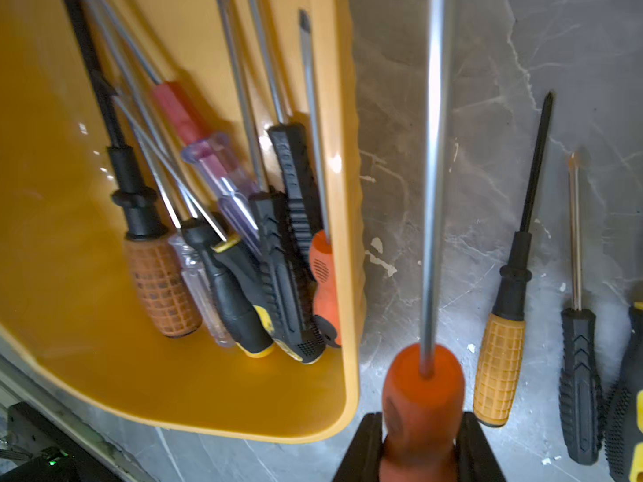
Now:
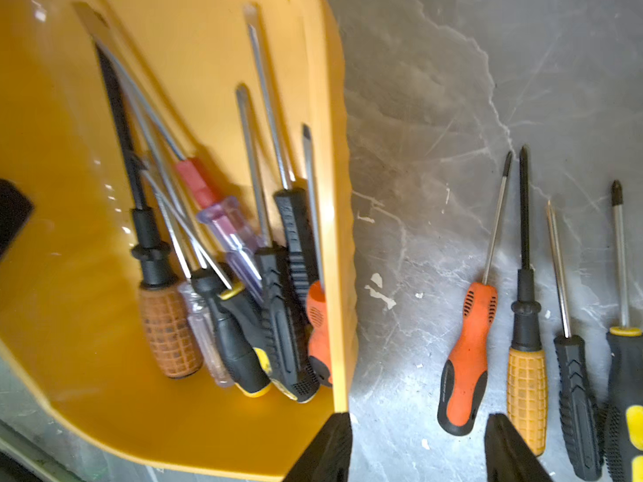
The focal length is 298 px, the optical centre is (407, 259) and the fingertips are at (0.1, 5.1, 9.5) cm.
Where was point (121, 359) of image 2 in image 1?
[114, 317]
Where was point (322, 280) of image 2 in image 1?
[327, 229]
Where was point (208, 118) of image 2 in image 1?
[190, 39]
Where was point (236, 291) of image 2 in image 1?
[231, 243]
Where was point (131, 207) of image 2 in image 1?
[107, 144]
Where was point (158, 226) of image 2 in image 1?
[140, 168]
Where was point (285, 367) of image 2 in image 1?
[288, 326]
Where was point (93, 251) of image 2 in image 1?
[70, 195]
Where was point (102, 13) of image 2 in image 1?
out of view
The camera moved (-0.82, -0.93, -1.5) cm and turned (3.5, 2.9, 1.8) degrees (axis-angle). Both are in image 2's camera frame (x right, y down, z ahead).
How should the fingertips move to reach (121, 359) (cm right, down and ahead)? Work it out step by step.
In image 1: (114, 317)
Lens distortion: small
Corrected for the turn = (114, 317) rotated by (-3.5, -2.9, -1.8) degrees = (80, 350)
Parallax in x = 80 − 121 = -41 px
Pixels from centre = 80 − 407 = -327 px
Depth = (focal length × move right − pixels from centre × move ahead) / parallax = (298 × (-0.82) − (-327) × (-1.5)) / (-41) = (-244.36 − 490.5) / (-41) = -734.86 / (-41) = 17.9 cm
Right of the camera ≈ -17.3 cm
Down from the camera ≈ 5.6 cm
Offset = (right, down, depth) − fingertips = (-17.3, 5.6, 17.9) − (0.1, 5.1, 9.5) = (-17.4, 0.5, 8.4) cm
Would closing now pinch that exact spot? no
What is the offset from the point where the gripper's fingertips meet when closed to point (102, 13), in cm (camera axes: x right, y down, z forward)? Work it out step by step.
In image 1: out of view, so can't triangulate
Depth ≈ 14.5 cm
Right of the camera ≈ -15.0 cm
Down from the camera ≈ -11.2 cm
Offset = (right, down, depth) − fingertips = (-15.0, -11.2, 14.5) − (0.1, 5.1, 9.5) = (-15.1, -16.3, 5.0) cm
Would closing now pinch that exact spot? no
